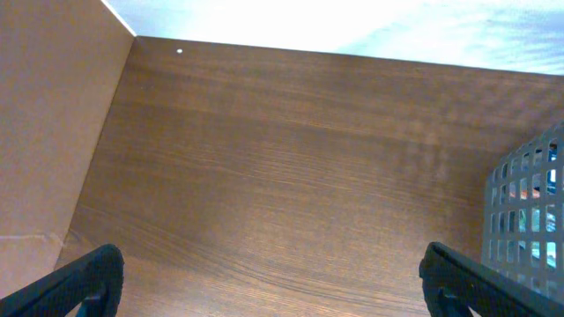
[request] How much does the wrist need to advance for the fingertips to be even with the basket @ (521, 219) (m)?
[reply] 0.200 m from the fingertips.
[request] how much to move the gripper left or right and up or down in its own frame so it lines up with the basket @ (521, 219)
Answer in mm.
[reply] It's 282 mm right and 140 mm down.
